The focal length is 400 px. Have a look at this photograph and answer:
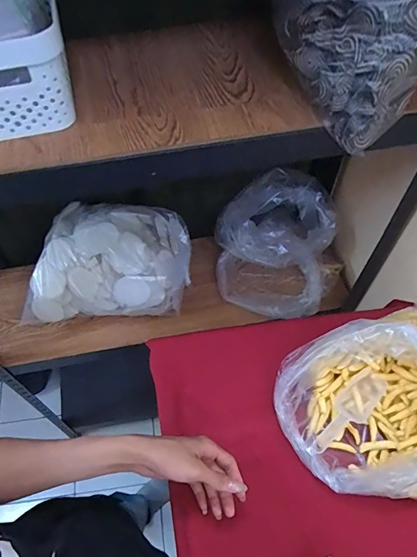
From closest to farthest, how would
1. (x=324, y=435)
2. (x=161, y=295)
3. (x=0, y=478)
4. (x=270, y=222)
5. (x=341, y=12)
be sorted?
(x=0, y=478)
(x=341, y=12)
(x=324, y=435)
(x=161, y=295)
(x=270, y=222)

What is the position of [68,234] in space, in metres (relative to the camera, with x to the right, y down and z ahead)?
(-0.300, -0.086, 0.862)

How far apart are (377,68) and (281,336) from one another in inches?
15.98

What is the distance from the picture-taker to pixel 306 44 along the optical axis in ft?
1.807

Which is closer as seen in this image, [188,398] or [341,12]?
[341,12]

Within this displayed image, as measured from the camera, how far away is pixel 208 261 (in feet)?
3.705

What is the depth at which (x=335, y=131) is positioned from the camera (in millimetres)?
576

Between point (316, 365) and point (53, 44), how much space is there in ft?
1.839

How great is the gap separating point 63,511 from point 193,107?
1.908ft

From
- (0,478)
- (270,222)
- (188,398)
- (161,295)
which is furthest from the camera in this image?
(270,222)

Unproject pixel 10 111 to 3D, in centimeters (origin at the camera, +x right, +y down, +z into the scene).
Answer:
(-25.7, -20.9, 54.5)

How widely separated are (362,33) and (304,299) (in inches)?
21.86

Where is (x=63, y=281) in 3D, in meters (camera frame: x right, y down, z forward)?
(-0.321, 0.013, 0.872)

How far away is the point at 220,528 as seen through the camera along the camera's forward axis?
1.705ft

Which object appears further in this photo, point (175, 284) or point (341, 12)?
point (175, 284)

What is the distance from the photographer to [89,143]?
21.75 inches

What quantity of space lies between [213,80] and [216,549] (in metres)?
0.682

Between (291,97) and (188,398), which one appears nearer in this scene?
(291,97)

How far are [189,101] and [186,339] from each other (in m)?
0.383

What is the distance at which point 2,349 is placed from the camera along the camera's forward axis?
937 mm

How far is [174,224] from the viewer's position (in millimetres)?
937

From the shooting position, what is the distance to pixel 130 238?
2.764 feet

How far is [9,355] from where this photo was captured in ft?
3.050
